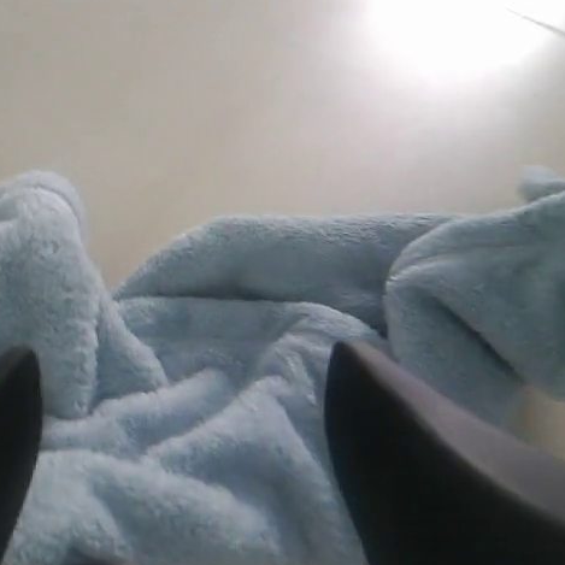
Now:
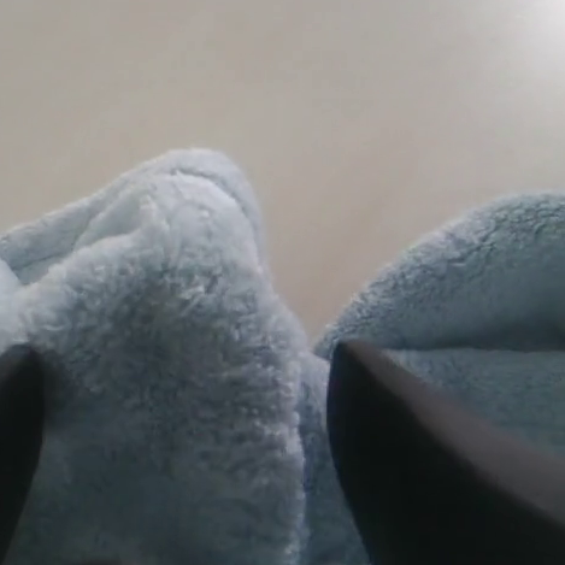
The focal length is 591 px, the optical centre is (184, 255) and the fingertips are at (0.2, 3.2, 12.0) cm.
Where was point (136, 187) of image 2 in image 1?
[12, 193]
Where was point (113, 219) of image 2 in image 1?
out of view
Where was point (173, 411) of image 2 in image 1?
[31, 318]
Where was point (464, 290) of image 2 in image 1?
[191, 266]
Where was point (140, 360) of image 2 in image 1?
[14, 288]
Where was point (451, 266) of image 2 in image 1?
[185, 252]
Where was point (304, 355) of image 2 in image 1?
[101, 292]
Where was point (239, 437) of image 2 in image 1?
[67, 328]
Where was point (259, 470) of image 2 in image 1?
[76, 345]
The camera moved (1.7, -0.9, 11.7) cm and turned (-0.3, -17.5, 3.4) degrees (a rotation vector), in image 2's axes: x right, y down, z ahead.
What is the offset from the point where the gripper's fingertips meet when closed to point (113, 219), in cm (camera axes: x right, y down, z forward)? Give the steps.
In image 1: out of view, so can't triangulate
Estimated depth ≈ 14.0 cm
Right of the camera = (x - centre x) * depth / focal length = (113 - 184) * 14.0 / 591 = -1.7 cm
Down from the camera = (y - centre y) * depth / focal length = (219 - 255) * 14.0 / 591 = -0.9 cm
From the fingertips = (right, down, depth) - fingertips = (-1.7, -0.9, 14.0) - (0.2, 3.2, 12.0) = (-1.9, -4.1, 2.0) cm
Between the fingers? no
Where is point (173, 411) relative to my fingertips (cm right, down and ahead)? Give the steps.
In image 1: (31, 318)
Lens distortion: small
Without the rotation = (31, 318) rotated by (0.3, 17.5, -3.4) degrees = (219, 316)
Parallax in y = 316 - 411 = -95 px
Pixels from centre = 316 - 255 = 61 px
Depth = (focal length * move down - pixels from centre * move ahead) / parallax = (591 * (-0.9) - 61 * 11.7) / (-95) = (-531.9 - 713.7) / (-95) = -1245.6 / (-95) = 13.1 cm
Right of the camera = (x - centre x) * depth / focal length = (173 - 184) * 13.1 / 591 = -0.2 cm
Down from the camera = (y - centre y) * depth / focal length = (411 - 255) * 13.1 / 591 = 3.5 cm
From the fingertips = (right, down, depth) - fingertips = (-0.2, 3.5, 13.1) - (0.2, 3.2, 12.0) = (-0.4, 0.3, 1.1) cm
Between the fingers? maybe
